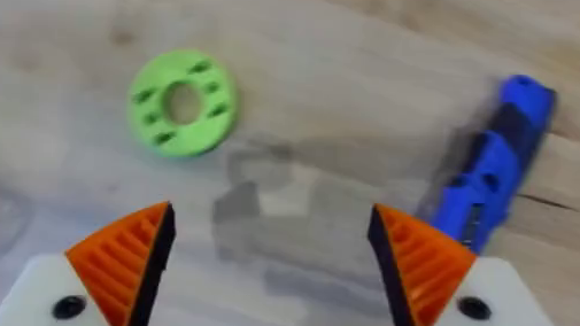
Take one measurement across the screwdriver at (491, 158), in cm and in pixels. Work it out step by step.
Real size ≈ 4.7 cm
Endpoints: (471, 147), (524, 177)
Apparent size = √((524 − 471)² + (177 − 147)²) = 61 px
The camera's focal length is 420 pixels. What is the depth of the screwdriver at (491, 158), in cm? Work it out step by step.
Distance from the camera = focal length × real size ÷ apparent size = 420 × 4.7 ÷ 61 = 32.4 cm
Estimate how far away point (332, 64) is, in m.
0.371
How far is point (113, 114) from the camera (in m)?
0.378
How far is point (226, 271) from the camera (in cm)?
38.8
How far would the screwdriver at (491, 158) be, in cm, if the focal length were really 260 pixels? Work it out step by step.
Distance from the camera = focal length × real size ÷ apparent size = 260 × 4.7 ÷ 61 = 20.0 cm
